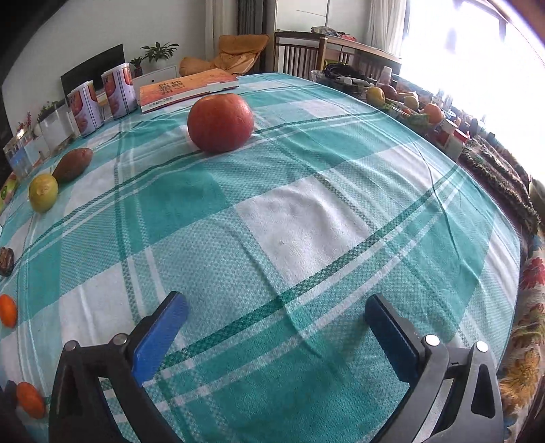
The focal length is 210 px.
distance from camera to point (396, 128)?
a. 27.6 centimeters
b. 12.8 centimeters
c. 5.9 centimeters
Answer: a
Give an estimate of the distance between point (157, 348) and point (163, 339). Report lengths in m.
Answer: 0.007 meters
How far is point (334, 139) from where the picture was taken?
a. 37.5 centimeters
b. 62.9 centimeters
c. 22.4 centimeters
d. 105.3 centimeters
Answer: c
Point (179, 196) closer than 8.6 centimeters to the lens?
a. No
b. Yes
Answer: a
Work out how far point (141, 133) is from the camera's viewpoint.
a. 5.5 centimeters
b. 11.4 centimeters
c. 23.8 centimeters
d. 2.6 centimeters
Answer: c
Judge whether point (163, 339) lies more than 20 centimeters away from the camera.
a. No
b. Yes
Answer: a
